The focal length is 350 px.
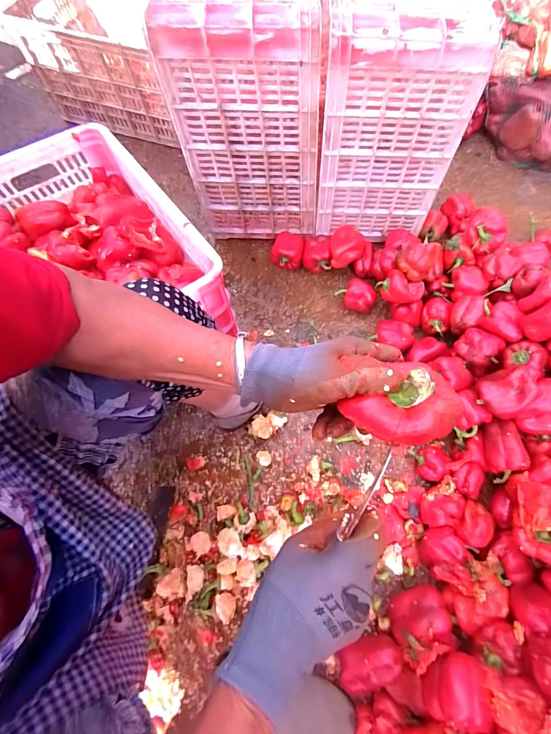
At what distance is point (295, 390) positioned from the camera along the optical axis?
0.910 ft

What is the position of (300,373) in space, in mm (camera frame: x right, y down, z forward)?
(22, 3, 276)

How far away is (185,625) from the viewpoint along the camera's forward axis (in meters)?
0.695

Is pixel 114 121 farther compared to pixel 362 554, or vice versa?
pixel 114 121

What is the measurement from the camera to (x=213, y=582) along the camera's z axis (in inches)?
27.62

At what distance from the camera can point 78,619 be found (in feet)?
1.224

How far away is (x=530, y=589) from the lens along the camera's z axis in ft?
1.848

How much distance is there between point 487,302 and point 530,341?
123mm

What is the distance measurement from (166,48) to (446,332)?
0.791m

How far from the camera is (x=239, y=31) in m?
0.549

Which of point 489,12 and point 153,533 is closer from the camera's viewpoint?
point 153,533

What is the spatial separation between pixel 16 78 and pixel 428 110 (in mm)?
1681

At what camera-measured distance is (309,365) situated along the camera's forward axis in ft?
0.910

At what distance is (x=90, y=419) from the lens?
395 millimetres

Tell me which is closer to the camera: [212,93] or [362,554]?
[362,554]

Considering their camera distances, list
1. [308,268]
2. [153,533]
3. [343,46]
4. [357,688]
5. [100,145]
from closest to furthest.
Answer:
[153,533], [343,46], [357,688], [100,145], [308,268]

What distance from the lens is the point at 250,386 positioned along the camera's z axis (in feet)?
0.977

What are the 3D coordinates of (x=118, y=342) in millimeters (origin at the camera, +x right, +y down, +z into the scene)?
(-128, -23, 310)

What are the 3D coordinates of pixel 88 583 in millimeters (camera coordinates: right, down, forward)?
(-183, 215, 394)

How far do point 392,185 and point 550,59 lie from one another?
69.5 centimetres

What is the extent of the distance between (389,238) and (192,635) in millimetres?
970

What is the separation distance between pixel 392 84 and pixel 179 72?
15.16 inches

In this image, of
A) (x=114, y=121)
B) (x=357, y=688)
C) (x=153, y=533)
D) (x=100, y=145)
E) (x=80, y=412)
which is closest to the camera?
(x=80, y=412)
